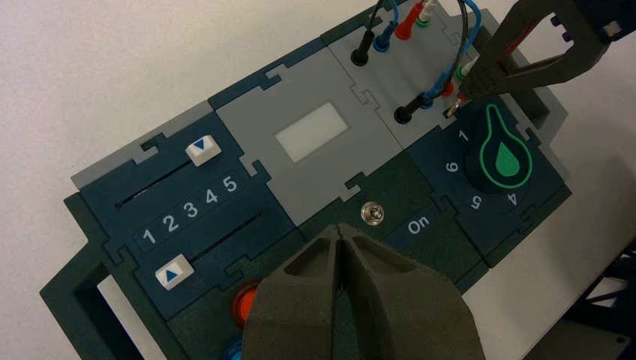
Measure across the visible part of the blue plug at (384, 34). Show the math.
Real span ≈ 2.4 cm
Opposite edges: (378, 51), (389, 22)
Span in pixels = √((389 − 378)² + (51 − 22)²) = 31 px
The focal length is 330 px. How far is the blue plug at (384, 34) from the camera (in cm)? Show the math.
Depth = focal length × real span ÷ span in pixels = 330 × 2.4 ÷ 31 = 25.5 cm
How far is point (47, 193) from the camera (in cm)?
27.8
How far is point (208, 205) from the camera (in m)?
0.214
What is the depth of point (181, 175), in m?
0.214
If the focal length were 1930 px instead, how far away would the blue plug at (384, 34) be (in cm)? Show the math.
Depth = focal length × real span ÷ span in pixels = 1930 × 2.4 ÷ 31 = 149.4 cm
